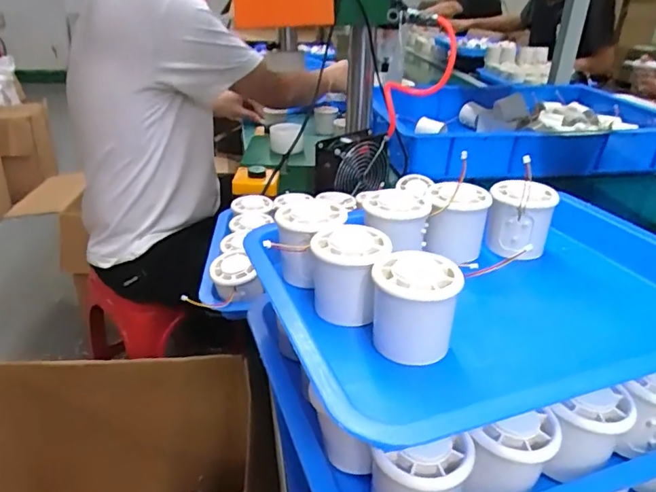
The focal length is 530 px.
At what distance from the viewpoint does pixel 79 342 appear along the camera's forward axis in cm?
167.3

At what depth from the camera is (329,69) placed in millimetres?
1305

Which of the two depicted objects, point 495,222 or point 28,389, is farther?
point 28,389

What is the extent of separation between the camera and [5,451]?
1.066 meters

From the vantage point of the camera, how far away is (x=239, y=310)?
0.567 metres

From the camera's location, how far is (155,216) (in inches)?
42.02

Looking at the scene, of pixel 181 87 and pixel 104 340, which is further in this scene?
pixel 104 340

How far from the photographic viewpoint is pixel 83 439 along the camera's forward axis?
3.541ft

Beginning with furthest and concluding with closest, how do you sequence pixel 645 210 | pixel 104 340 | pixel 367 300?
pixel 104 340 > pixel 645 210 > pixel 367 300

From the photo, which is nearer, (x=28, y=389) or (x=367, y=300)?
(x=367, y=300)

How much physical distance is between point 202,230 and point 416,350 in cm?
87.3

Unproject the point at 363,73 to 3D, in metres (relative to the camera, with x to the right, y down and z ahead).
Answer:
(0.062, -0.301, 0.928)

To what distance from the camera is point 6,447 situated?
1061 mm

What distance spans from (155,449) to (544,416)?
0.986 metres

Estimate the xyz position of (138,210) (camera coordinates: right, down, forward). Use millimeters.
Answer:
(-378, -71, 1059)

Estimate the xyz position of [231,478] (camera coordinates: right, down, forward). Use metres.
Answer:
(-0.207, 0.498, 1.138)

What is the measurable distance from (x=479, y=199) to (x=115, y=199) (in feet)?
2.638

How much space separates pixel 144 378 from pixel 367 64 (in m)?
0.705

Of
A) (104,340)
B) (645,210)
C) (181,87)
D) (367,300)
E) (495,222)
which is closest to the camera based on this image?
(367,300)

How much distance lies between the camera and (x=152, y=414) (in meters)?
1.059

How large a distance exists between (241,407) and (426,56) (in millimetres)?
2028

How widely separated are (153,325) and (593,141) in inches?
39.52

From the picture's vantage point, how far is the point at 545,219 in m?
0.468
